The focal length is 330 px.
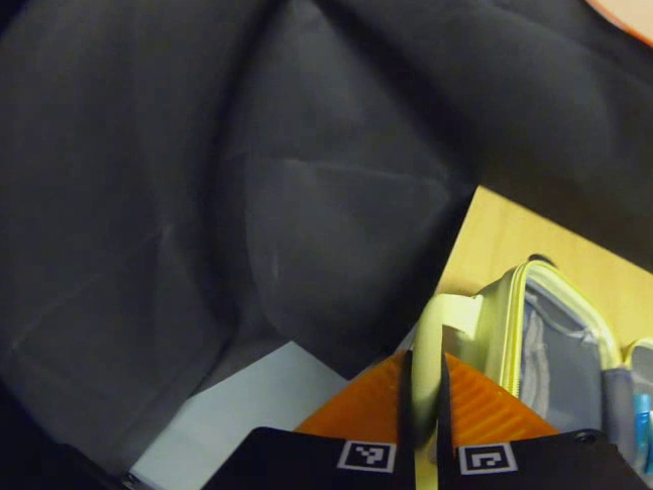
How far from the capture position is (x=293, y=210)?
2.035ft

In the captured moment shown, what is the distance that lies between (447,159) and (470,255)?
0.706ft

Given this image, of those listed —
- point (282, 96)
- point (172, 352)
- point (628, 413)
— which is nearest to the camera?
point (628, 413)

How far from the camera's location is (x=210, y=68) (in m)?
0.363

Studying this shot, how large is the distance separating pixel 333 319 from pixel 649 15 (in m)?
0.943

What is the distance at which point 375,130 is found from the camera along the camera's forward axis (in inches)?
20.25

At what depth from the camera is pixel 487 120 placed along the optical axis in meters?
0.415

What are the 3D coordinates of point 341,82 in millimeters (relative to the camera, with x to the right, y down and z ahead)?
(8, -292, 460)

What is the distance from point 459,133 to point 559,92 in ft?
0.612

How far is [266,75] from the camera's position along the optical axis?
442 mm

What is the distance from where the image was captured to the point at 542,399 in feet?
0.657

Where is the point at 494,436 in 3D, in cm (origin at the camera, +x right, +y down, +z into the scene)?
(4.1, 6.4, 6.8)

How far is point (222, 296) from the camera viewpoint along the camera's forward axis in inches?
28.21

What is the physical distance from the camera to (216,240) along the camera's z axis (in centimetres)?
60.1

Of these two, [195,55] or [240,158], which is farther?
[240,158]

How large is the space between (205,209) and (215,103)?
0.196 meters

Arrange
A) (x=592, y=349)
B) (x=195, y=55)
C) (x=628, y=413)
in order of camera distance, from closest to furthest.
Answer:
(x=628, y=413), (x=592, y=349), (x=195, y=55)

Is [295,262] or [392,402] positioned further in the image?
[295,262]

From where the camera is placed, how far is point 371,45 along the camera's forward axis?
1.331 feet

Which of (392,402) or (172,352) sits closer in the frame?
(392,402)

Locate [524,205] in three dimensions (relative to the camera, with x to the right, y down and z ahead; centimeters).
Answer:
(36.0, -7.9, 50.7)

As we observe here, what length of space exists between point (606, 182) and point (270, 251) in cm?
65.5

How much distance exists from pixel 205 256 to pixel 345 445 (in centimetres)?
57.0
